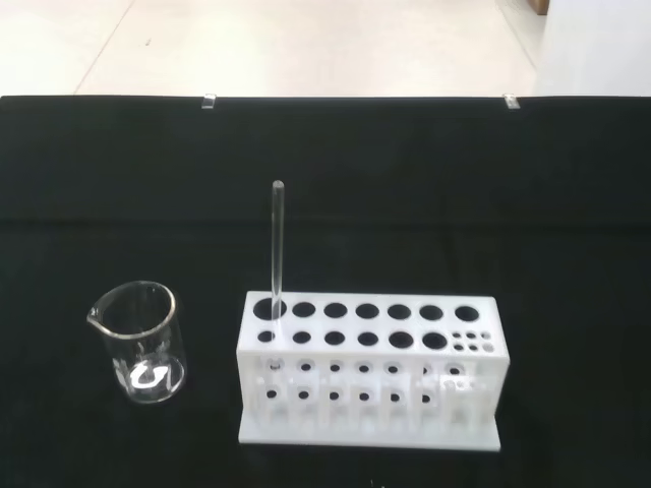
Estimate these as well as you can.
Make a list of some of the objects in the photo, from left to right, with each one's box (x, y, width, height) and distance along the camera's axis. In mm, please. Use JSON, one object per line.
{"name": "glass beaker", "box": [86, 281, 100, 123], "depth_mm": 584}
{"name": "clear plastic clip", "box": [201, 94, 16, 16], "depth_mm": 1025}
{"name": "glass stirring rod", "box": [271, 180, 14, 156], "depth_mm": 445}
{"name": "clear plastic clip", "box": [504, 94, 17, 16], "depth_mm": 1025}

